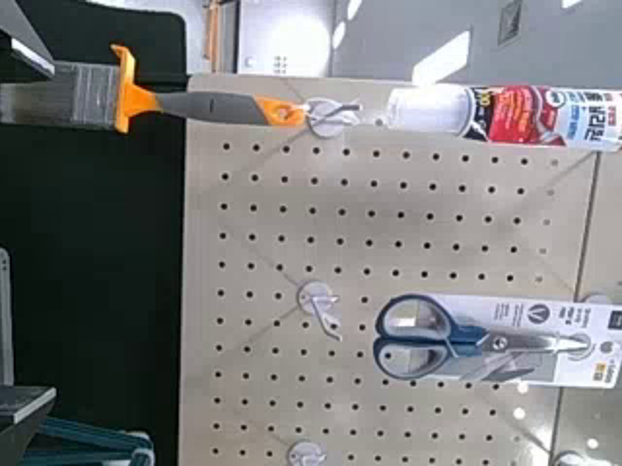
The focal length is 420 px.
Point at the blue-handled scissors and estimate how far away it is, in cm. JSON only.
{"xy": [424, 338], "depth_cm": 33.4}
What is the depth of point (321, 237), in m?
0.42
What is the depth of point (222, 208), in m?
0.41
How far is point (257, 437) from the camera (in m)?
0.45
